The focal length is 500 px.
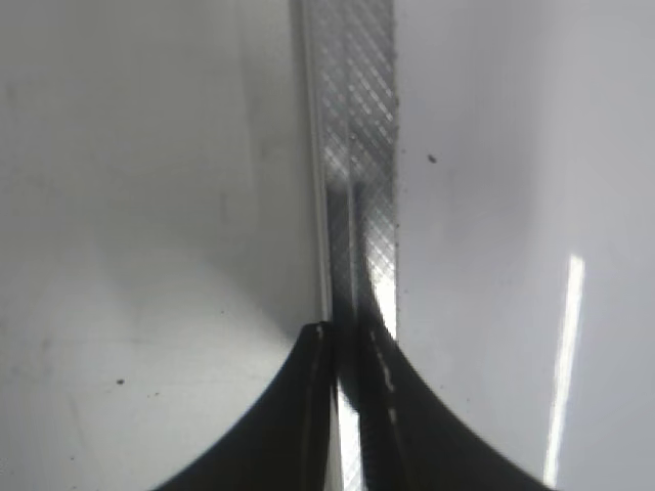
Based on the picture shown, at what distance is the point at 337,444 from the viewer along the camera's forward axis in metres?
0.126

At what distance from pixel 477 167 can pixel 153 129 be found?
68 mm

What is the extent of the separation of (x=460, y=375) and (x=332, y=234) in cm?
5.1

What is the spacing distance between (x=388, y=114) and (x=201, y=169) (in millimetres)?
40

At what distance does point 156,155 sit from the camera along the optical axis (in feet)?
0.327

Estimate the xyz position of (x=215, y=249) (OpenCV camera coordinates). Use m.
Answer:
(-0.024, 0.004, 0.108)

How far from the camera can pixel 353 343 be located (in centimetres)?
11.6

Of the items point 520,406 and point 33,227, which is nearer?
point 33,227

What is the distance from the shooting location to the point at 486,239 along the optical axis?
0.381ft

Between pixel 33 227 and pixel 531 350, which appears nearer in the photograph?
pixel 33 227

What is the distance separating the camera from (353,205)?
10.7 cm

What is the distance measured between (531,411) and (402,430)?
0.075m

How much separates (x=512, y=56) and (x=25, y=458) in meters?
0.138

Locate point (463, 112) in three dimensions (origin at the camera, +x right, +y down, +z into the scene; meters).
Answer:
(0.028, -0.024, 0.106)

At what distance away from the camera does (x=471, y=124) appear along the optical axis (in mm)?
107

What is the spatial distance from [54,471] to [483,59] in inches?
5.17

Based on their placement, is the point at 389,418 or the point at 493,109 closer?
the point at 389,418

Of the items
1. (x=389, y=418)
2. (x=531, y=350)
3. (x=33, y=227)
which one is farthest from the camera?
(x=531, y=350)

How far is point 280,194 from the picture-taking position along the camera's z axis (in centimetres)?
10.7

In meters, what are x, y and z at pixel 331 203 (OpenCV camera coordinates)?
(0.001, -0.005, 0.107)

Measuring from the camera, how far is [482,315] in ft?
0.401

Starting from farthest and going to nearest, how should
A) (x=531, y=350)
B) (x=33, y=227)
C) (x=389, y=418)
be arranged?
(x=531, y=350) → (x=33, y=227) → (x=389, y=418)

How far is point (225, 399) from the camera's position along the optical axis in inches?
4.67
